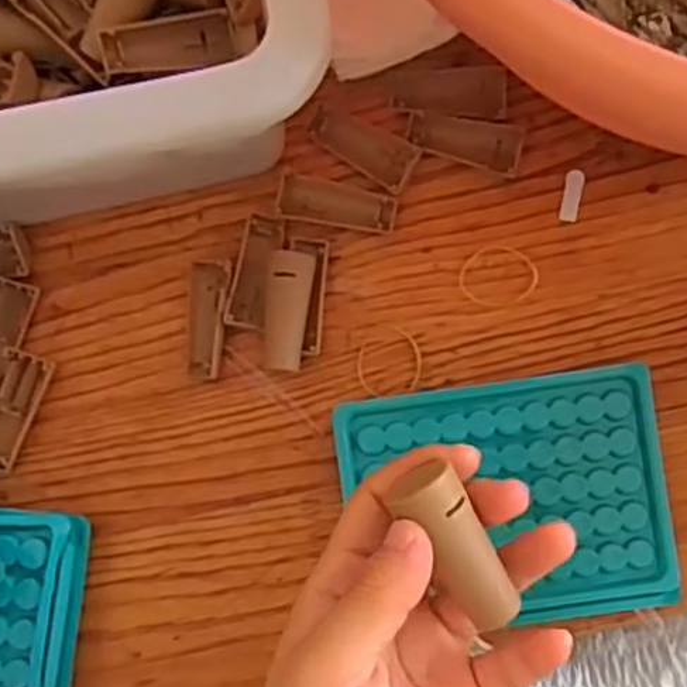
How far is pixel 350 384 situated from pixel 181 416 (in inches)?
2.88

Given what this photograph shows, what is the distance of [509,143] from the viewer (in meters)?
0.387

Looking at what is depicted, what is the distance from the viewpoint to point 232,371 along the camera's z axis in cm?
38.9

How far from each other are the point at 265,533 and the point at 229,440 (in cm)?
4.3

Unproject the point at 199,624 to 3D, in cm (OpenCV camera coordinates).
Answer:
(-5.9, 11.9, 37.2)

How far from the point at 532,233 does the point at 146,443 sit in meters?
0.189

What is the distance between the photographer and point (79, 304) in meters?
0.402

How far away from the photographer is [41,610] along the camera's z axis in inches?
14.04

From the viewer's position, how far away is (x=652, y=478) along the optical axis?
0.350m

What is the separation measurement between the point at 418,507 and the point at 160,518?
17.3 cm

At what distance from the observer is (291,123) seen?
396 mm

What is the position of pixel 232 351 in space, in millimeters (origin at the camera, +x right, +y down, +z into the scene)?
(-46, 5, 390)

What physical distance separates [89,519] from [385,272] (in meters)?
0.162

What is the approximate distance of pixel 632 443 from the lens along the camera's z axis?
35.4 cm

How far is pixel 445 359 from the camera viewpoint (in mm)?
381

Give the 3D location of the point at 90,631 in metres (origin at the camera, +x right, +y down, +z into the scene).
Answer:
(-0.104, 0.122, 0.378)

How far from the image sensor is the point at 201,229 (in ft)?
1.314

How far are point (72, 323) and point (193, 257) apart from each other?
2.33 inches
